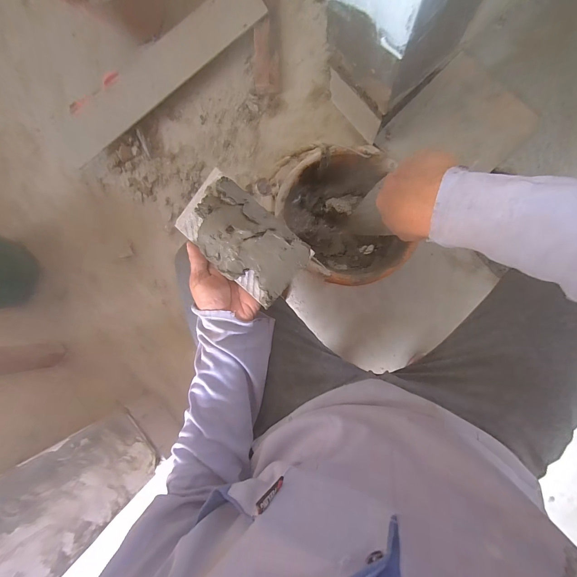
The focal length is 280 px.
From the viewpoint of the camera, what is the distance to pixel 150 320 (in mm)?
721

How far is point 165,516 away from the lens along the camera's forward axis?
0.883ft

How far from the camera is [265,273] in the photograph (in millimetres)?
336

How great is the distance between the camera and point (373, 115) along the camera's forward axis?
22.72 inches

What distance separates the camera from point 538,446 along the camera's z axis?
34.0 centimetres

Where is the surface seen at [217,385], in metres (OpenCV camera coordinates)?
(-0.088, 0.120, 0.346)

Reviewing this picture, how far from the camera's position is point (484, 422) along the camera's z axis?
0.343 m

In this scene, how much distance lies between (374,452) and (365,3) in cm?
57.2

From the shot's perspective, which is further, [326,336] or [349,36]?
[326,336]

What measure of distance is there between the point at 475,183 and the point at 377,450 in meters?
0.239

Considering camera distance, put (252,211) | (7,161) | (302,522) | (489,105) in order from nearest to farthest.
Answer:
(302,522) → (252,211) → (489,105) → (7,161)

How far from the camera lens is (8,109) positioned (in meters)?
0.824

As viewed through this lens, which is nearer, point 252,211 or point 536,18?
point 252,211

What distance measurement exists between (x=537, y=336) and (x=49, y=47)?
1.350 m

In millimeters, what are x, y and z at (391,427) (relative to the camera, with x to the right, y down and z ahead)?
(100, 136, 273)

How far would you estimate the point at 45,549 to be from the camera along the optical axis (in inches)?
13.81

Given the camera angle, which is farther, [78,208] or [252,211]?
[78,208]

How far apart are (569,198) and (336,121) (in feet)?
2.051

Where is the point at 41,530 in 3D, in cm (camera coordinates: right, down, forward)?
(-31.6, 31.0, 35.9)

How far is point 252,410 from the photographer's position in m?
0.382

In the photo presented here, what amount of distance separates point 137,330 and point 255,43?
75.9 centimetres

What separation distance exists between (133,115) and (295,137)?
0.424 meters

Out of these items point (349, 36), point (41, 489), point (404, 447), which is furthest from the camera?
point (349, 36)
